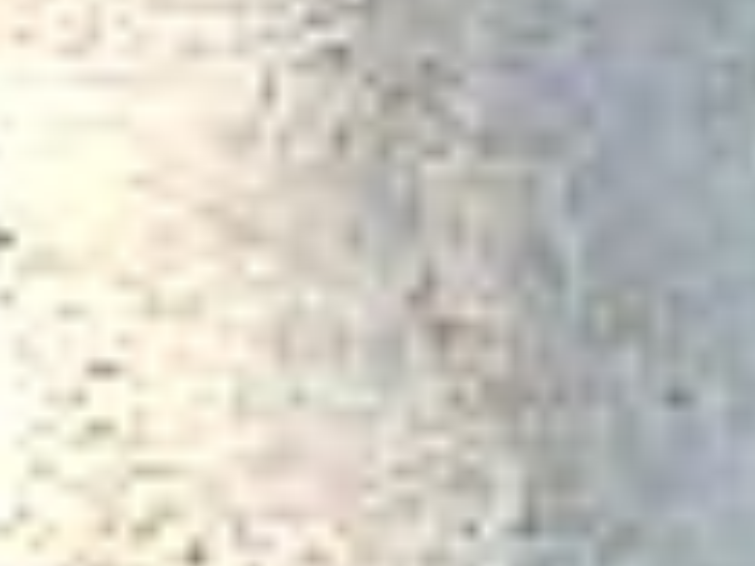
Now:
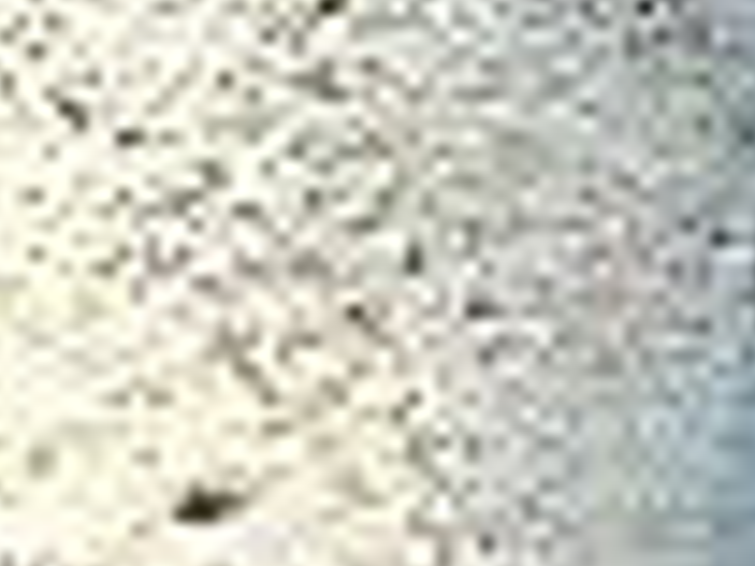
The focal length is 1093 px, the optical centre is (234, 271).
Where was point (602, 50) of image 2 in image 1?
[350, 359]
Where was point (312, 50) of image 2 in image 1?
[89, 407]
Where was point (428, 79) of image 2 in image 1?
[192, 412]
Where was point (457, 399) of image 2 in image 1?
out of view
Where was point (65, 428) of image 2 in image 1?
out of view
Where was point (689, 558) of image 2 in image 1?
out of view
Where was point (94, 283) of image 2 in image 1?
out of view
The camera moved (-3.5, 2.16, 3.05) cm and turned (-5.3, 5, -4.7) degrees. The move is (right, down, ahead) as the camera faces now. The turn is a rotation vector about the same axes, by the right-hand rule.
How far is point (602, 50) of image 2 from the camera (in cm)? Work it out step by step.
Same point in image 1: (350, 359)
Lens distortion: too large to triangulate
Depth by eye ≈ 10.6 cm
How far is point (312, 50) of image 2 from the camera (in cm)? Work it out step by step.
Same point in image 1: (89, 407)
Lens distortion: small
With the camera's turn undone = (89, 407) rotated by (5.3, -5, 4.7) degrees = (-15, 290)
Disparity in x = -15 − 312 = -327 px
Pixels from centre = -15 − 234 = -249 px
Depth = (focal length × move right − pixels from centre × move ahead) / disparity = (1093 × (-3.5) − (-249) × 3.05) / (-327) = (-3825.5 − (-759.45)) / (-327) = -3066.05 / (-327) = 9.4 cm
